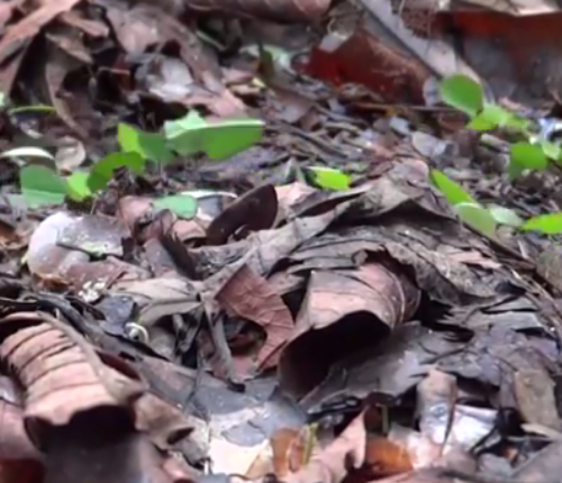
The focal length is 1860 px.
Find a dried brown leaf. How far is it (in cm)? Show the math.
Location: (259, 311)
Edges: (236, 272), (278, 359)
Apparent size = sqrt((278 - 236)**2 + (359 - 272)**2) = 97 px
Physical size ~ 3.6 cm
Distance = focal length * physical size / apparent size = 1860 * 3.6 / 97 = 69.0 cm
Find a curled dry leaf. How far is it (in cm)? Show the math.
Location: (342, 320)
Edges: (283, 376), (393, 273)
Apparent size = sqrt((393 - 283)**2 + (376 - 273)**2) = 151 px
Physical size ~ 5.4 cm
Distance = focal length * physical size / apparent size = 1860 * 5.4 / 151 = 66.5 cm
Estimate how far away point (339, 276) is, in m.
0.685
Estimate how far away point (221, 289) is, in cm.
70.3
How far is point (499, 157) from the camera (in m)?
1.026
